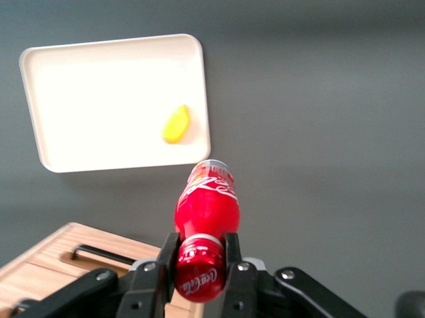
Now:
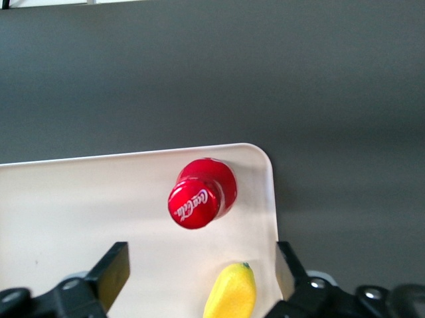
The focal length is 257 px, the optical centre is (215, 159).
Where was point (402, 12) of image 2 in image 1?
out of view
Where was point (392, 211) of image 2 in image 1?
[272, 78]
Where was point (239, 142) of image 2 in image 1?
[182, 34]
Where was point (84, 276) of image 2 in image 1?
on the gripper
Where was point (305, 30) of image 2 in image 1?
out of view
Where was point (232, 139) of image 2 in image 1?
[178, 32]
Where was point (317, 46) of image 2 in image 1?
out of view
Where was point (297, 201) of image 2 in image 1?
[216, 71]
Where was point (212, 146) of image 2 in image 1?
[165, 36]
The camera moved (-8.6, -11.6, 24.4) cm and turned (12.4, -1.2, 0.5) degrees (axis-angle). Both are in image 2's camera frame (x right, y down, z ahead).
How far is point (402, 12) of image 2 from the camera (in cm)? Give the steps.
In image 1: out of view, so can't triangulate
Estimated depth: about 31.4 cm
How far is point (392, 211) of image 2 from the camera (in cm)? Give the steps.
In image 1: (272, 78)
Lens distortion: small
With the camera's turn undone = (272, 78) rotated by (-12.4, 1.2, -0.5) degrees = (275, 135)
Parallax in x = 275 - 392 = -117 px
Pixels from centre = 275 - 215 = 60 px
Depth = (focal length * move right - pixels from centre * move ahead) / parallax = (257 * (-8.6) - 60 * 24.4) / (-117) = (-2210.2 - 1464) / (-117) = -3674.2 / (-117) = 31.4 cm
